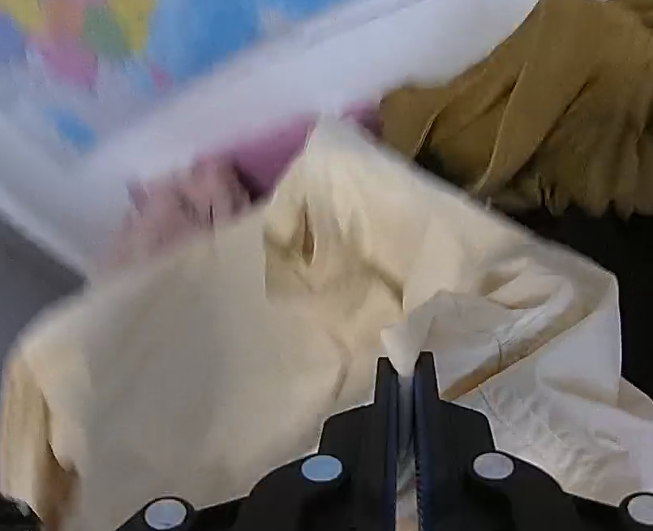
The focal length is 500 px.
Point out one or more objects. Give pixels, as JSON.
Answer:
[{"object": "cream garment", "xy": [201, 360]}]

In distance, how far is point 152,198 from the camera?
0.634 m

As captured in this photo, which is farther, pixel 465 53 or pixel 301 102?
pixel 301 102

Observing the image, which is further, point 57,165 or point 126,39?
point 57,165

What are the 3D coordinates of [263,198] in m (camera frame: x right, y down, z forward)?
(-0.065, -0.068, 0.510)

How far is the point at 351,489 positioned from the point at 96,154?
30.13 inches

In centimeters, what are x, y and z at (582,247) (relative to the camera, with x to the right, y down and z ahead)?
(12.4, -0.8, 22.2)

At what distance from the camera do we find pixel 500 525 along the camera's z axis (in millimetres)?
64

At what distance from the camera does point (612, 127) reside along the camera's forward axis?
0.183m

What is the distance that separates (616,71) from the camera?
17.0 centimetres

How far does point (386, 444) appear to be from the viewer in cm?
8.7

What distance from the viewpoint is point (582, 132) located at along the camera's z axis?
0.633 ft

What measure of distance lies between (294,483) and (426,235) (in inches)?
7.33

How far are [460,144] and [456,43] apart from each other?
75mm

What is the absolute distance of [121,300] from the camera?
435 millimetres

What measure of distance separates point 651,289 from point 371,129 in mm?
246

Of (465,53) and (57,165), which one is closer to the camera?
(465,53)

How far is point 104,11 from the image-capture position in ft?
1.262
